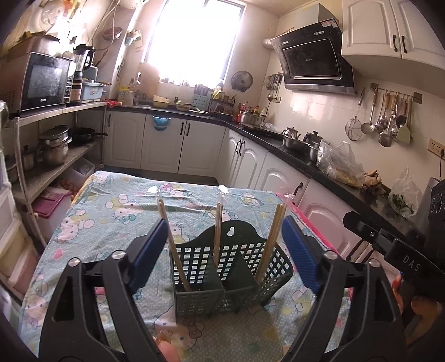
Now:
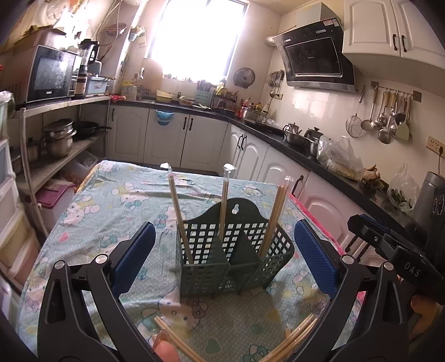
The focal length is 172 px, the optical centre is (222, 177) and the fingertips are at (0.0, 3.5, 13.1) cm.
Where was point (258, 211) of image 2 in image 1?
[255, 231]
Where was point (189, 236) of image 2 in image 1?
[182, 259]
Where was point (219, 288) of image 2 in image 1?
[216, 308]
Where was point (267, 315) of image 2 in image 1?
[265, 334]
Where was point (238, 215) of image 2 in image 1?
[234, 237]
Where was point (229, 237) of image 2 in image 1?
[225, 258]
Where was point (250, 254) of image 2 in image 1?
[247, 276]
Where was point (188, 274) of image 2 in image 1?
[182, 300]
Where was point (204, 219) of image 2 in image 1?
[198, 243]
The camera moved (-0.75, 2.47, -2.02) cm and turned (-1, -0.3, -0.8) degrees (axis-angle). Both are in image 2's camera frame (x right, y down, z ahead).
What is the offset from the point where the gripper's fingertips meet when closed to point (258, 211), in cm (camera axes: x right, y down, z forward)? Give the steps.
Match in image 1: (255, 231)
Lens distortion: too large to triangulate
Depth: about 27.7 cm
Right of the camera: about 6.0 cm
Down from the camera: about 5.6 cm
From the fingertips = (right, down, depth) - fingertips = (6.0, 5.6, 27.7) - (0.0, 3.5, 13.1) = (6.0, 2.1, 14.6) cm
Would the fingertips close on that exact spot? no
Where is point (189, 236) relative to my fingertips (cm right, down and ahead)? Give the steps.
Match in image 1: (182, 259)
Lens distortion: too large to triangulate
Depth: about 25.2 cm
Right of the camera: about -5.1 cm
Down from the camera: about 9.1 cm
From the fingertips = (right, down, depth) - fingertips = (-5.1, 9.1, 25.2) - (0.0, 3.5, 13.1) = (-5.1, 5.6, 12.1) cm
Would the fingertips close on that exact spot? no
